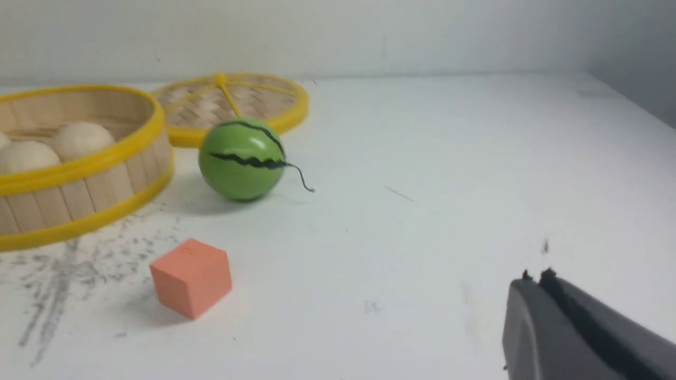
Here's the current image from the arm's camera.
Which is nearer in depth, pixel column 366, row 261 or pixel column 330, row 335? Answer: pixel column 330, row 335
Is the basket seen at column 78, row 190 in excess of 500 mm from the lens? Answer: No
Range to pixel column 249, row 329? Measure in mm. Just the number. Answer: 310
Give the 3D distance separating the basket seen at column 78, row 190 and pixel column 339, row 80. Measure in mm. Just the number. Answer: 439
